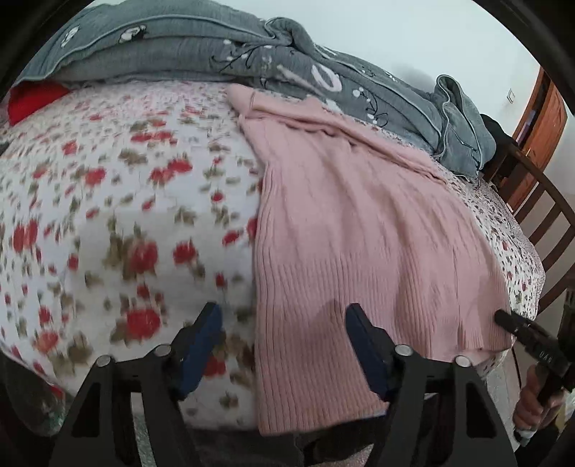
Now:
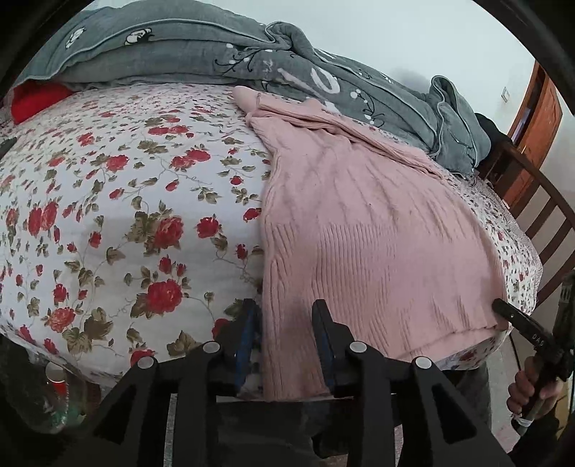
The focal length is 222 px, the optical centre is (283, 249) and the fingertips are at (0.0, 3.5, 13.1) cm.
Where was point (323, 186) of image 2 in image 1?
[319, 199]
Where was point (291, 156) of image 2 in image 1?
[284, 164]
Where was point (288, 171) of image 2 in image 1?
[280, 183]
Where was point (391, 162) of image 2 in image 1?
[394, 166]
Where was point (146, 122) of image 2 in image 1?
[130, 127]
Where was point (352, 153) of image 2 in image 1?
[351, 158]
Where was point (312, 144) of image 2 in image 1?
[308, 149]
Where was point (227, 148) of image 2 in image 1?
[212, 156]
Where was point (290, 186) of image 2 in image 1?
[282, 200]
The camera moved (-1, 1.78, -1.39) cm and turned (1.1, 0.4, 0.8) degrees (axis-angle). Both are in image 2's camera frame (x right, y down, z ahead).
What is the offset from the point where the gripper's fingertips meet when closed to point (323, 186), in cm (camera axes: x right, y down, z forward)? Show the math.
In image 1: (319, 199)
Lens distortion: too large to triangulate
Depth by eye ≈ 16.9 cm
Right of the camera ≈ 3.1 cm
Down from the camera ≈ -5.0 cm
From the fingertips = (right, down, depth) − fingertips = (3.1, -5.0, 16.9) − (0.0, 3.5, 13.1) = (3.1, -8.5, 3.8) cm
If I closed now, would that point be between the fingertips? no
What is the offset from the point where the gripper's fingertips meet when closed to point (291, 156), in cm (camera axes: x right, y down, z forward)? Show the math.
In image 1: (284, 164)
Lens distortion: too large to triangulate
Depth by eye ≈ 18.4 cm
Right of the camera ≈ 0.7 cm
Down from the camera ≈ -8.2 cm
From the fingertips = (right, down, depth) − fingertips = (0.7, -8.2, 18.4) − (0.0, 3.5, 13.1) = (0.7, -11.7, 5.3) cm
If I closed now, would that point be between the fingertips? no
